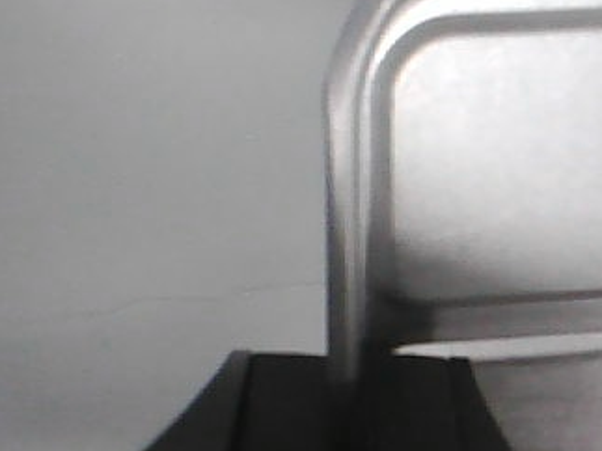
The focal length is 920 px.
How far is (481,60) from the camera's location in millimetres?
131

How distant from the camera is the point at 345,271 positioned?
0.117 metres

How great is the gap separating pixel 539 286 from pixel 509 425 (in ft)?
0.081

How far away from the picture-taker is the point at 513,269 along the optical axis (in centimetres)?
13.9

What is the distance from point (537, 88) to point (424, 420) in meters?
0.056

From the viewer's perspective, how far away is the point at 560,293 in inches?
5.60

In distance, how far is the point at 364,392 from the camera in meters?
0.105

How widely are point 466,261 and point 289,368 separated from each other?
0.123ft

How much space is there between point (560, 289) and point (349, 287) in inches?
1.69

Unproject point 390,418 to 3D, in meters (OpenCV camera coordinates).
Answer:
(0.010, 0.021, 0.099)

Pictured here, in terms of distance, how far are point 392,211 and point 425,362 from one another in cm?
2.8

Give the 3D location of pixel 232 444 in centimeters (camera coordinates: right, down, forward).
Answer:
(-0.7, 2.2, 9.4)

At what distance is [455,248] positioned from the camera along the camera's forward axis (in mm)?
136

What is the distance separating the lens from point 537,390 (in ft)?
0.506

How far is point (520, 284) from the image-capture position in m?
0.141

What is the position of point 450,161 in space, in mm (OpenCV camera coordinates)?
(22, -10, 136)

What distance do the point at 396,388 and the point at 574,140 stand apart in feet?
0.172

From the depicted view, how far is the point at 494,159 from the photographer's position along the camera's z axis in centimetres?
13.6
